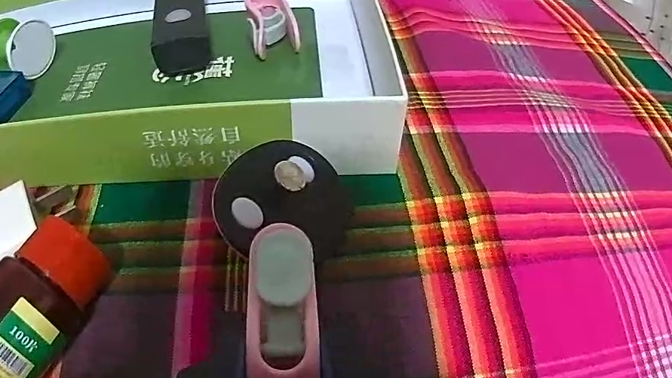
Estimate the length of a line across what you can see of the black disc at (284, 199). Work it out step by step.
Physical span ~ 4.2 cm
Edge pixels: (213, 192), (351, 206)
Apparent span = sqrt((351 - 213)**2 + (206 - 192)**2) = 139 px
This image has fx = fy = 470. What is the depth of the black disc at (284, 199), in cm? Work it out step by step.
Depth = focal length * physical span / apparent span = 470 * 4.2 / 139 = 14.2 cm
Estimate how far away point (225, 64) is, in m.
0.21
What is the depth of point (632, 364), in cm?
11.0
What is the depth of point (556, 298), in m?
0.13
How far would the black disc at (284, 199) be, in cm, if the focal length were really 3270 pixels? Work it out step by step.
Depth = focal length * physical span / apparent span = 3270 * 4.2 / 139 = 98.8 cm
